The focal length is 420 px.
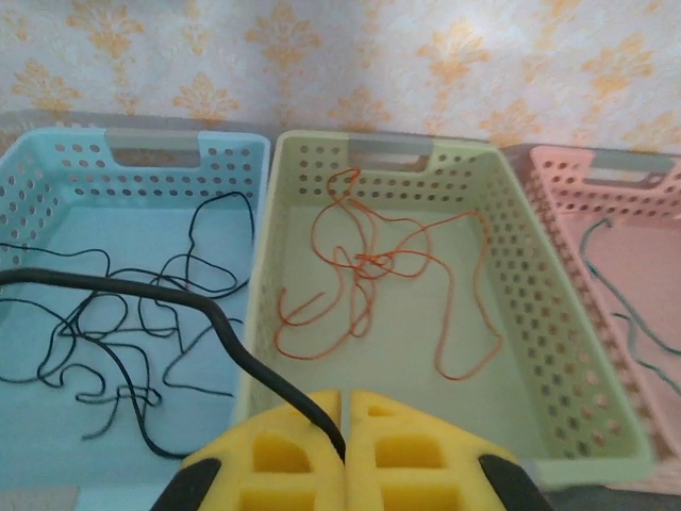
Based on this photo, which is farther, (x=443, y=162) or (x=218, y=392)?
(x=443, y=162)

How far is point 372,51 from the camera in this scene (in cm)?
34.7

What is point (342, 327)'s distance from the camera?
333mm

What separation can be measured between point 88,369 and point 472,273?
321 mm

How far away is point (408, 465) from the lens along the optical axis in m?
0.072

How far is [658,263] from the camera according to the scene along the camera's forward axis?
1.360 feet

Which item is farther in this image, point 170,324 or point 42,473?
point 170,324

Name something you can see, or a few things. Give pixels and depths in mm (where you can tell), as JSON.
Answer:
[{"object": "black cable", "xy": [160, 293]}, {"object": "blue basket", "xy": [160, 142], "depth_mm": 368}, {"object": "dark green cable", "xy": [628, 309]}]

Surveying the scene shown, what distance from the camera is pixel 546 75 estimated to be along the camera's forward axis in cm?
36.0

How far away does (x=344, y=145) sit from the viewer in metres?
0.387

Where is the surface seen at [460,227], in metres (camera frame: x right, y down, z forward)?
(0.118, -0.025, 0.424)

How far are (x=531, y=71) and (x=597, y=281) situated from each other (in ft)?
0.665

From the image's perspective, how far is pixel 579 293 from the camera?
288 millimetres

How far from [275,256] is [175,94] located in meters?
0.187

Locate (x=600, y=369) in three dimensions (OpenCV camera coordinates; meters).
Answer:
(0.149, 0.069, 0.240)

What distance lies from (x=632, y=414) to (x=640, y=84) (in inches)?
11.69

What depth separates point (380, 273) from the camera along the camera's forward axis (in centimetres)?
37.7
